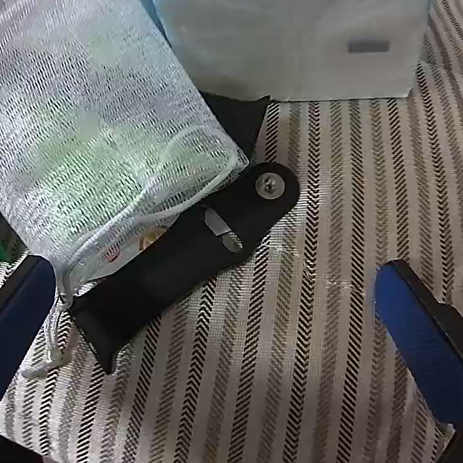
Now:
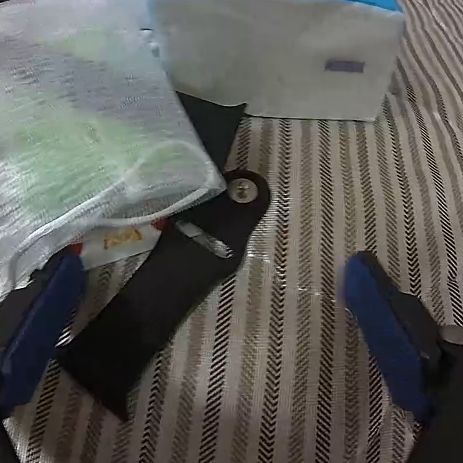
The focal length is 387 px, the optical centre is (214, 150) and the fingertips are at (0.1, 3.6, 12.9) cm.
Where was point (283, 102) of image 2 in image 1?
[309, 87]
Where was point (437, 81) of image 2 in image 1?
out of view
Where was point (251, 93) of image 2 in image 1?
[274, 84]
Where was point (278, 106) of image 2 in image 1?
[304, 91]
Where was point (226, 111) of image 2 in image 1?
[250, 106]
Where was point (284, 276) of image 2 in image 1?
[314, 270]
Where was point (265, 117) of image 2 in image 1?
[293, 102]
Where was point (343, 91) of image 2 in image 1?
[371, 69]
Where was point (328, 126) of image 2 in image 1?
[359, 106]
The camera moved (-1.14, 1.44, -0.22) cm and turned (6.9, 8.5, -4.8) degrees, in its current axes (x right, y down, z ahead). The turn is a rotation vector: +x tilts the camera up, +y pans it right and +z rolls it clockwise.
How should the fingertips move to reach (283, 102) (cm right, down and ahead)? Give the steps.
Same point in image 1: (309, 87)
Lens distortion: small
With the camera's turn undone = (309, 87) rotated by (-6.9, -8.5, 4.8) degrees = (252, 141)
Parallax in y = 141 − 102 = 39 px
Pixels from centre = 141 − 150 = -9 px
Depth = (focal length × move down − pixels from centre × move ahead) / parallax = (387 × 1.44 − (-9) × (-0.22)) / 39 = (557.28 − 1.98) / 39 = 555.3 / 39 = 14.2 cm
Right of the camera = (x − centre x) × depth / focal length = (283 − 214) × 14.2 / 387 = 2.5 cm
Down from the camera = (y − centre y) × depth / focal length = (102 − 150) × 14.2 / 387 = -1.8 cm
From the fingertips = (right, down, depth) − fingertips = (2.5, -1.8, 14.2) − (0.1, 3.6, 12.9) = (2.4, -5.4, 1.3) cm
Between the fingers? no
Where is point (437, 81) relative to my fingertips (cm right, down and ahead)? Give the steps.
Same point in image 1: out of view, so can't triangulate
Depth by eye ≈ 18.2 cm
Right of the camera ≈ 12.1 cm
Down from the camera ≈ -3.8 cm
From the fingertips = (right, down, depth) − fingertips = (12.1, -3.8, 18.2) − (0.1, 3.6, 12.9) = (12.0, -7.4, 5.3) cm
Between the fingers? no
